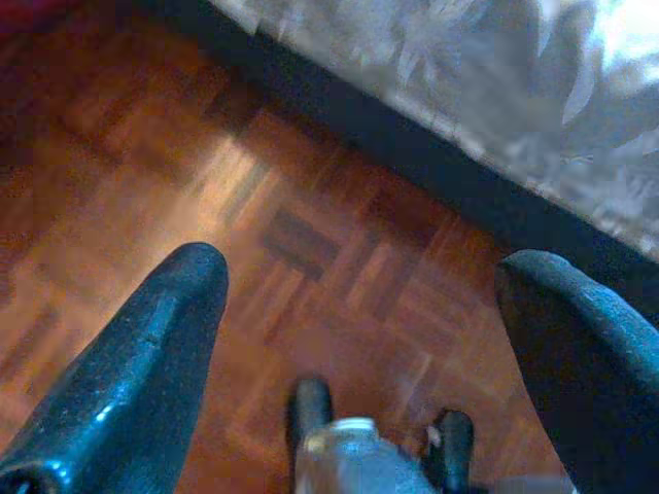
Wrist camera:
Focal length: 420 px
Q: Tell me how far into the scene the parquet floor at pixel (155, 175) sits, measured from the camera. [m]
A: approximately 0.678 m
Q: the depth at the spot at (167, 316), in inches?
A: approximately 2.6 in
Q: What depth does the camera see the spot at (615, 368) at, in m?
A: approximately 0.062 m
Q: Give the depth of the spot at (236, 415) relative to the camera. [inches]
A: approximately 24.3 in
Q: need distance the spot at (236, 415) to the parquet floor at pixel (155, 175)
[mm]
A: approximately 401 mm
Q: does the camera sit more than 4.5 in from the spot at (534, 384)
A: no
